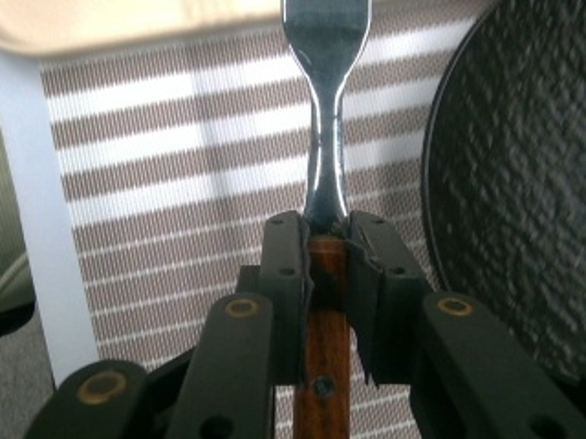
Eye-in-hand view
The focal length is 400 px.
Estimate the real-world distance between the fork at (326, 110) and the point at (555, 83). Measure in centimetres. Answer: 13.6
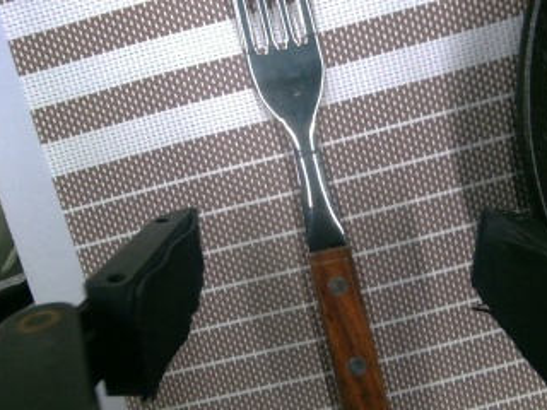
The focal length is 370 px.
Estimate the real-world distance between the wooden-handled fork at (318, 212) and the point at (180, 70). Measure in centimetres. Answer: 6.3
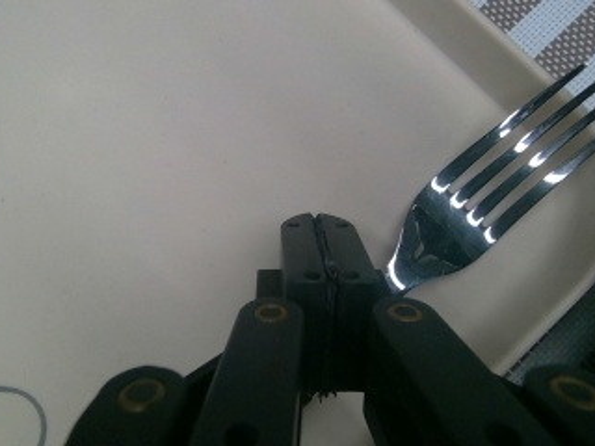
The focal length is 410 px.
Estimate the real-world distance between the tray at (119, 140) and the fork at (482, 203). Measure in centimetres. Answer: 10.8
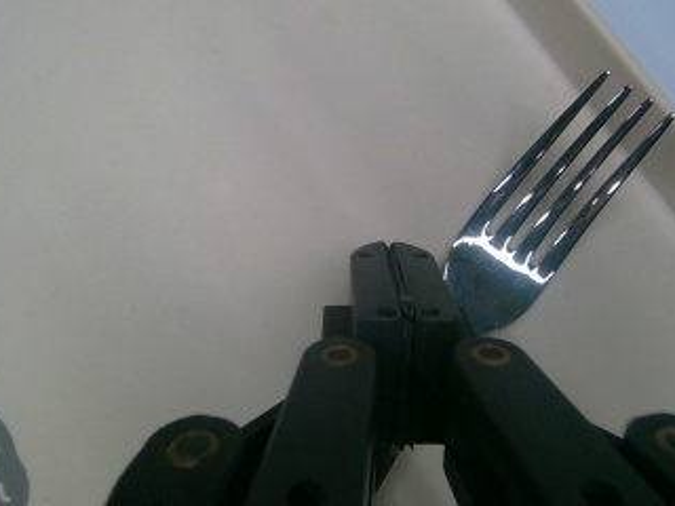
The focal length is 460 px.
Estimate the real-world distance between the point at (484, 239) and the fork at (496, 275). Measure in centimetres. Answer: 1.0
